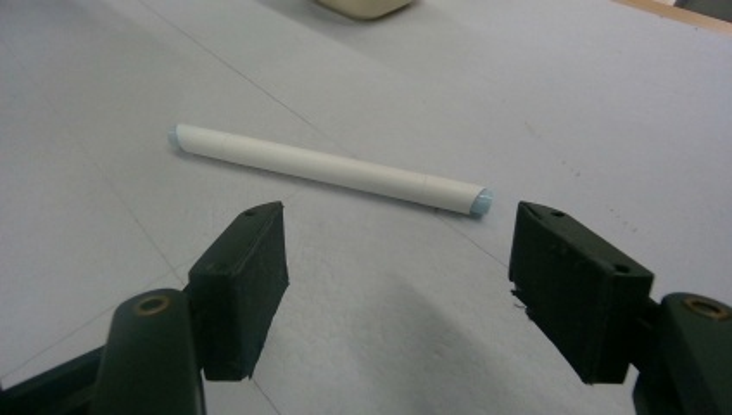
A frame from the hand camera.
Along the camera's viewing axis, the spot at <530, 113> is 21 centimetres out.
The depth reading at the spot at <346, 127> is 20 centimetres.
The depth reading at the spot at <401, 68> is 24 centimetres.
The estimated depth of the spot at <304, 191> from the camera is 17 centimetres.
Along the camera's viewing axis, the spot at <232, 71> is 23 centimetres out.
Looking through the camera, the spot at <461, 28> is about 28 centimetres away.
